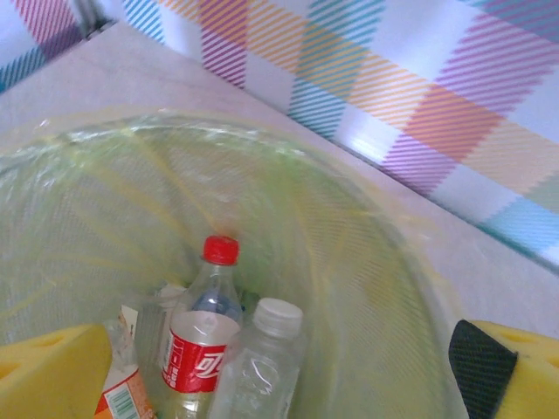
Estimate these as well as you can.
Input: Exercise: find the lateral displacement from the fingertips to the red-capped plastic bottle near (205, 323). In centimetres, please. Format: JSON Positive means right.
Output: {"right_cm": -6.1}
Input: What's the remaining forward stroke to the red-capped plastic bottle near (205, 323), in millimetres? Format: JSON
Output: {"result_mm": 147}
